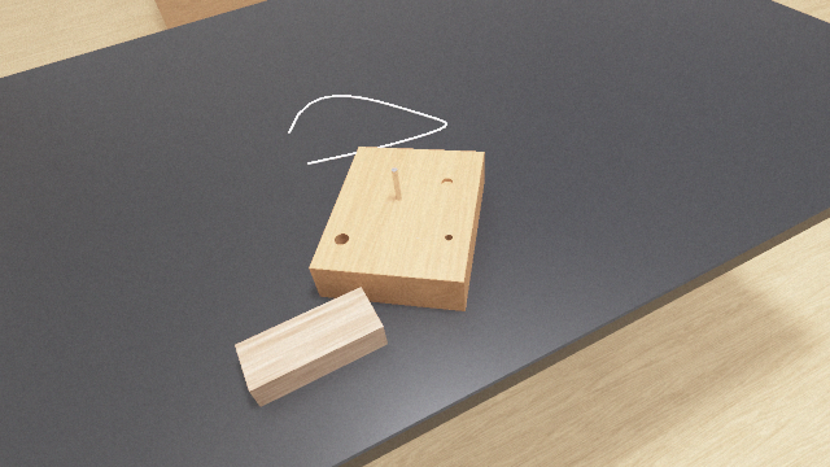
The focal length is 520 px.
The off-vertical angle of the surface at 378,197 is 90°.
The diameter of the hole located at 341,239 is 1.6 centimeters.
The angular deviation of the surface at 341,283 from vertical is 0°.
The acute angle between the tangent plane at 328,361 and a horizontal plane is 89°.
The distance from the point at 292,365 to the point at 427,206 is 22.3 centimeters.
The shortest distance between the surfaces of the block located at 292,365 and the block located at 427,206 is 0.5 centimeters.
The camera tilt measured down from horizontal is 47°.
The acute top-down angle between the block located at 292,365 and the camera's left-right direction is 27°.
